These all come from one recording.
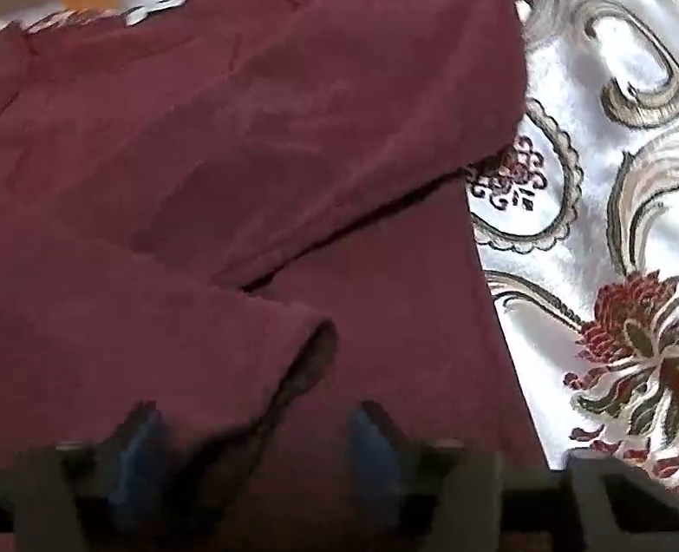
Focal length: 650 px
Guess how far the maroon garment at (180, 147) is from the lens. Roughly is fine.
around 27 cm

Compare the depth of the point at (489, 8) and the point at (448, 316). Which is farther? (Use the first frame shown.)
the point at (489, 8)

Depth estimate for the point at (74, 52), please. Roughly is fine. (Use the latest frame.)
around 40 cm

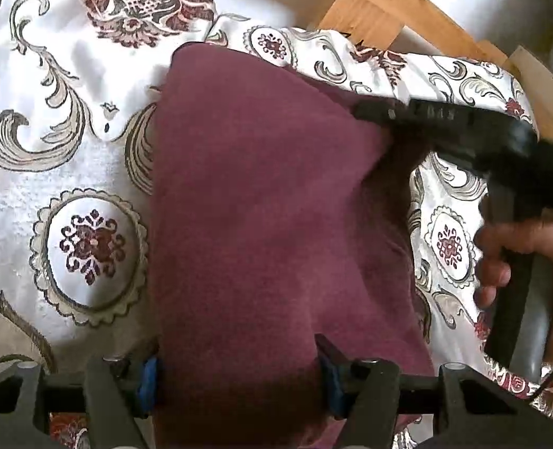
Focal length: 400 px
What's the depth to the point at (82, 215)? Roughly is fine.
around 19 cm

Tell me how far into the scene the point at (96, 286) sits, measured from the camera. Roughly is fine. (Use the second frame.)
around 18 cm

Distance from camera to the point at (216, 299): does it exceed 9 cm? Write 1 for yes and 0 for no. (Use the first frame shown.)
1

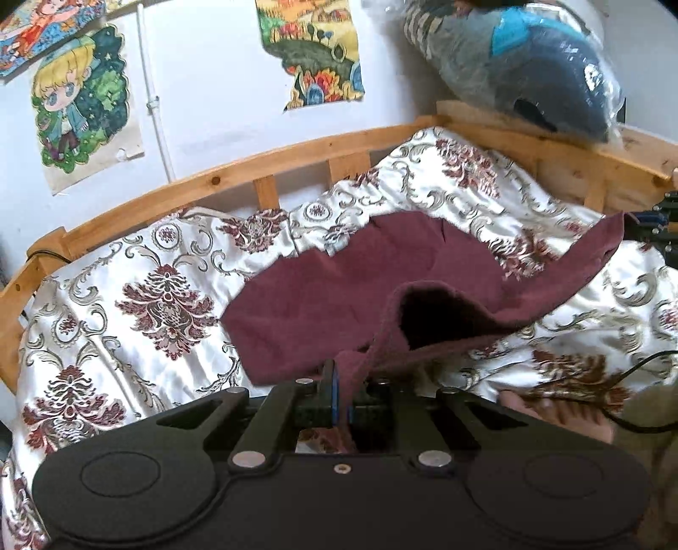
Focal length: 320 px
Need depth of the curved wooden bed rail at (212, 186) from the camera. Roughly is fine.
around 62 cm

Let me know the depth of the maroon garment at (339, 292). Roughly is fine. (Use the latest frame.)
around 49 cm

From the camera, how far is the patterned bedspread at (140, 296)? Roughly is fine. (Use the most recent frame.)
around 42 cm

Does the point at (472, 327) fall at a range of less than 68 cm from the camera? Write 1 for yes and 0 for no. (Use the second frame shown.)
1

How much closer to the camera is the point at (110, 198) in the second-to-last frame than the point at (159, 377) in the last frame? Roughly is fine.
14 cm

